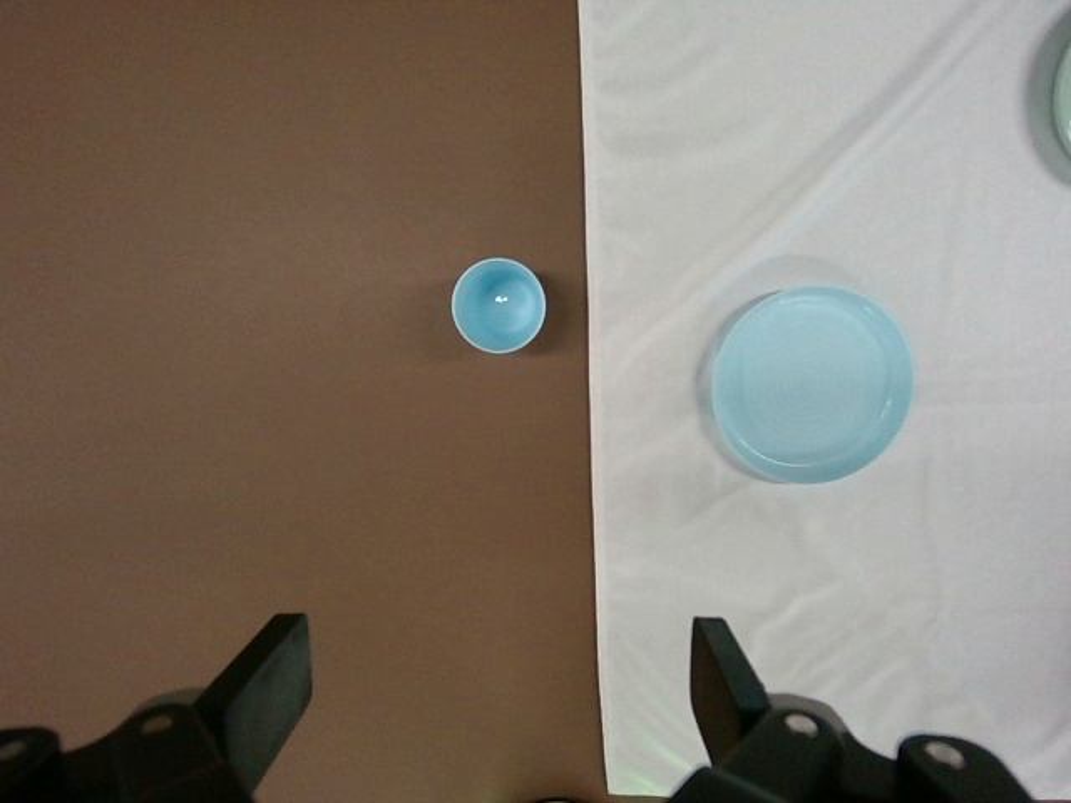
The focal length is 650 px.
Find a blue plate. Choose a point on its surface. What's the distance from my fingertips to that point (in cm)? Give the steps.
Where the fingertips would meet: pixel (500, 653), depth ≈ 16.4 cm
Blue plate: pixel (812, 367), depth ≈ 60.3 cm
Forward = object depth - fingertip depth = 60.3 - 16.4 = 43.9 cm
Right of the fingertips ≈ 26.4 cm
Down from the fingertips ≈ -10.1 cm
Straight-line distance = √(forward² + right² + down²) = √(43.9² + 26.4² + (-10.1)²) = 52.2 cm
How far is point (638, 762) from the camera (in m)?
0.675
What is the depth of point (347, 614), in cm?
65.7
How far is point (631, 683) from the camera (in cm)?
66.1
